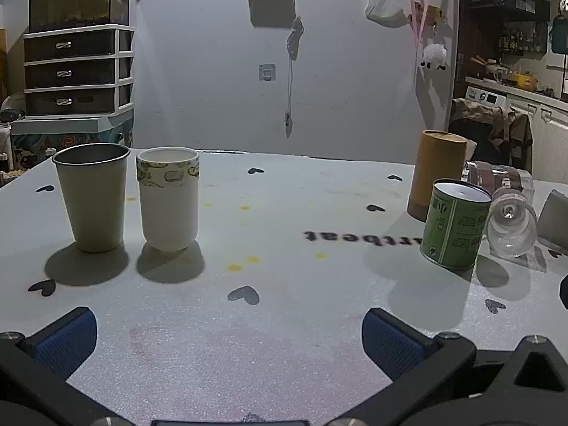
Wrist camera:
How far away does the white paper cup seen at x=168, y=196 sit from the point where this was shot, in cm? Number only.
39.0

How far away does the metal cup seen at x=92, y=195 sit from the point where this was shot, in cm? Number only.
38.5

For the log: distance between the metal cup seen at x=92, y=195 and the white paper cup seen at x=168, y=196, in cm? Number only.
7.7

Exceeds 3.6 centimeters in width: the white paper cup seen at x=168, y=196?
yes

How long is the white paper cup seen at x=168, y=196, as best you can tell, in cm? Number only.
11.2

